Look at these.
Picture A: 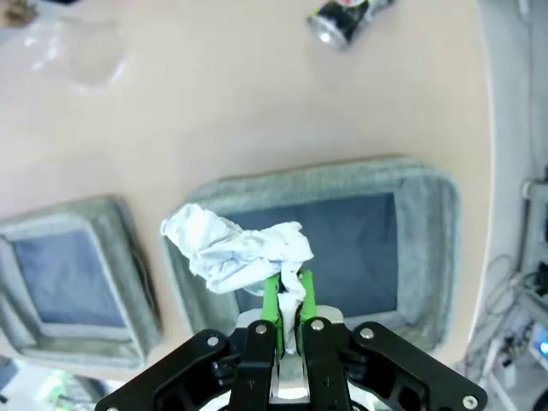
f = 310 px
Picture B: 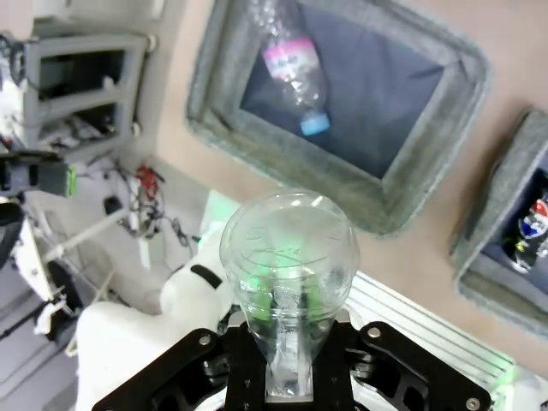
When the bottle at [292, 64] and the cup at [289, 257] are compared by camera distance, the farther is the bottle.
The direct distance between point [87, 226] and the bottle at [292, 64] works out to 2648 millimetres.
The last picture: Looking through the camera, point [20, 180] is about 191 millimetres away.
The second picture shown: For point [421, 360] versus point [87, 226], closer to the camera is point [421, 360].
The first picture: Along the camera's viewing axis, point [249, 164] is 344 millimetres out.
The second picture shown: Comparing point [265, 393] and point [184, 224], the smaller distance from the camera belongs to point [265, 393].
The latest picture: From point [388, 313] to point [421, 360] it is 587 millimetres.
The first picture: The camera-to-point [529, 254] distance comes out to 1151 millimetres.
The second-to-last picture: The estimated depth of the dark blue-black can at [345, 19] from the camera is 254 millimetres.
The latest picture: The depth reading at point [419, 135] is 319 millimetres.
